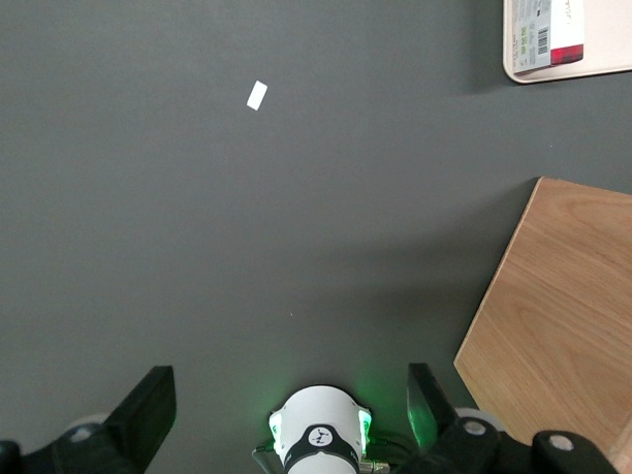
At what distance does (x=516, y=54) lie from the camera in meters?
0.56

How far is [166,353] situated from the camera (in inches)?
27.34

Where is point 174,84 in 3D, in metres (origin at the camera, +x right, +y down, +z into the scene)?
(-0.204, -0.219, 0.573)

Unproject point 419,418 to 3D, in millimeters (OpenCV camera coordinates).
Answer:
(33, 58, 127)

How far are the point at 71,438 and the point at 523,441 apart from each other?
53.4cm

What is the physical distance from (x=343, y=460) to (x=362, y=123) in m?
0.50

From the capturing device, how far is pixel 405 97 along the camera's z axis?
585 mm

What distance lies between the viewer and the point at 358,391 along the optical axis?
0.72m

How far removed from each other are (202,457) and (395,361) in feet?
1.35

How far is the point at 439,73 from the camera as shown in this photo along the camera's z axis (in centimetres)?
57.6

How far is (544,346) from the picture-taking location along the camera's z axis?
49.8 cm

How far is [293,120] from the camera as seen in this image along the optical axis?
59.1cm

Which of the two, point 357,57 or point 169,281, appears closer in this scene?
point 357,57

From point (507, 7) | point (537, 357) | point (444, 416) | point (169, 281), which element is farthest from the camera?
point (169, 281)

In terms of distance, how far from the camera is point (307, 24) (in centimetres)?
55.5

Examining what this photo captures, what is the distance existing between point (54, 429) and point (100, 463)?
83.4 centimetres

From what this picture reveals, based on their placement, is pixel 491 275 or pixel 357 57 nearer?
pixel 357 57

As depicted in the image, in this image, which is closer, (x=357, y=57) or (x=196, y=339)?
(x=357, y=57)

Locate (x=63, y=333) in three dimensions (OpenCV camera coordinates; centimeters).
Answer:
(-43.1, 16.4, 68.1)

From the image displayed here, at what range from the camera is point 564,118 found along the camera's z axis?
596 millimetres

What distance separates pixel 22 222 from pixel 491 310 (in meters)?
0.75

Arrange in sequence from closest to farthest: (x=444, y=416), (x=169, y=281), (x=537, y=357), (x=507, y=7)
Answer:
(x=444, y=416) < (x=537, y=357) < (x=507, y=7) < (x=169, y=281)

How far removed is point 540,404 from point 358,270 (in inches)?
12.11
